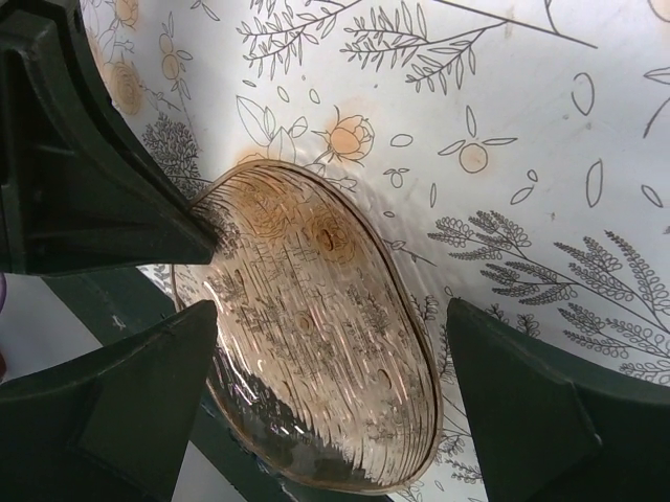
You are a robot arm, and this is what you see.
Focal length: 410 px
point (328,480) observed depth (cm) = 22.9
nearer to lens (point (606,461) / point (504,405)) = point (606,461)
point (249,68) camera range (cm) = 16.9
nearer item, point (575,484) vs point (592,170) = point (575,484)
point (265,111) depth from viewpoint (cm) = 17.2
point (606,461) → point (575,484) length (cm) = 1.3
